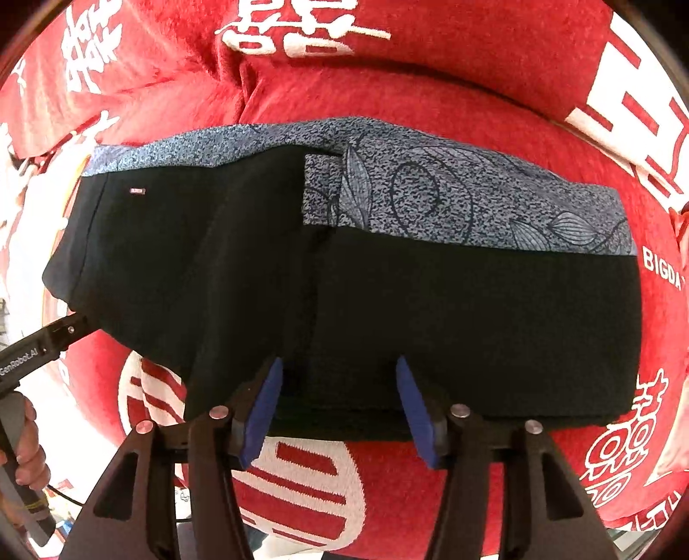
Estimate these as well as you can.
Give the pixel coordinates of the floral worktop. I can't find the floral worktop in this picture.
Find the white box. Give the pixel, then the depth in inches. The camera can't see the white box from here.
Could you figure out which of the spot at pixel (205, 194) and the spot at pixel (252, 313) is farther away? the spot at pixel (205, 194)
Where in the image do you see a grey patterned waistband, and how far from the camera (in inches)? (423, 197), 5 inches
